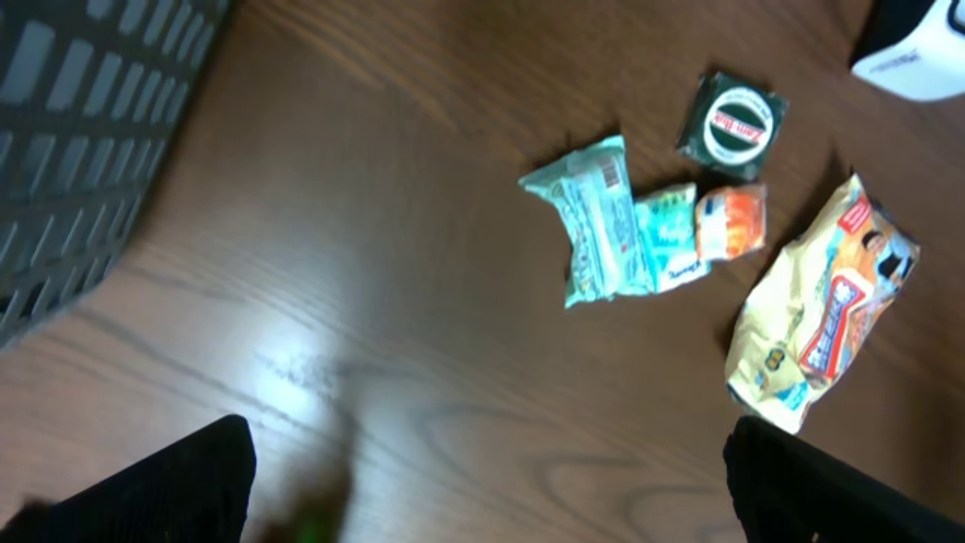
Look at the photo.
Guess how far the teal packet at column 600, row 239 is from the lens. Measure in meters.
~0.359 meters
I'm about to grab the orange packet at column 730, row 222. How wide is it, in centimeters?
~5.3 centimeters
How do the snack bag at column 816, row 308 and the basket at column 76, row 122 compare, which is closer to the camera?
the basket
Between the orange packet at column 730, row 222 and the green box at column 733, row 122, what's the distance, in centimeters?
~7.8 centimeters
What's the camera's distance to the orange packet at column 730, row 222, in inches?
~13.9 inches
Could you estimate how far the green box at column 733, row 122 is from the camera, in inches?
~14.5 inches
